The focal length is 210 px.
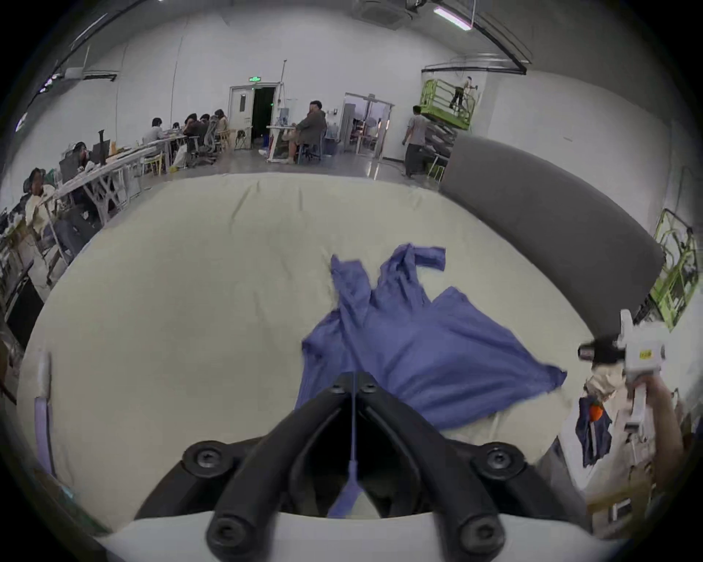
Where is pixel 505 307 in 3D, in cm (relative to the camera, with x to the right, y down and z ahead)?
(43.6, 7.4, 48.4)

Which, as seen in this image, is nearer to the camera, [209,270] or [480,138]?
[209,270]

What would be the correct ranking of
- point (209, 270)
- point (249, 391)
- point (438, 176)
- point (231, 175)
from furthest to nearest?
point (438, 176) > point (231, 175) > point (209, 270) > point (249, 391)

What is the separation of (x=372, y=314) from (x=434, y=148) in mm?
7285

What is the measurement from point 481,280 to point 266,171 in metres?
3.55

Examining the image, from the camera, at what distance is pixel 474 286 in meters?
0.53

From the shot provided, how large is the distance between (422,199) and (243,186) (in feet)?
3.15

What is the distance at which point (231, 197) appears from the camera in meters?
0.70

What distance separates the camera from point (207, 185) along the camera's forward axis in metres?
0.81

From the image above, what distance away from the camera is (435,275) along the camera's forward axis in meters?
0.53

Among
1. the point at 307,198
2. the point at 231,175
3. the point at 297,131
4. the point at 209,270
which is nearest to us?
the point at 209,270

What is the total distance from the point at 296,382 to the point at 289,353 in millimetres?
49

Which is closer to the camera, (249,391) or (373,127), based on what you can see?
(249,391)

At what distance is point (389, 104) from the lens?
5221 millimetres

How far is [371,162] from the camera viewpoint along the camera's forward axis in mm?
5494

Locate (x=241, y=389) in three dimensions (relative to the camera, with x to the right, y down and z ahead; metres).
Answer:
(-0.151, 0.148, 0.236)

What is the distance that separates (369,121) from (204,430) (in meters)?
7.75

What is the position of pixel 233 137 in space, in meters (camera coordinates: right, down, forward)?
(-3.421, -4.157, 4.421)

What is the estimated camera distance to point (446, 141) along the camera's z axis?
18.171 ft

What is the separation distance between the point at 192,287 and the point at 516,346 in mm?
718

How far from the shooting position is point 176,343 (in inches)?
9.92

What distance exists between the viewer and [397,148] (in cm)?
641.6
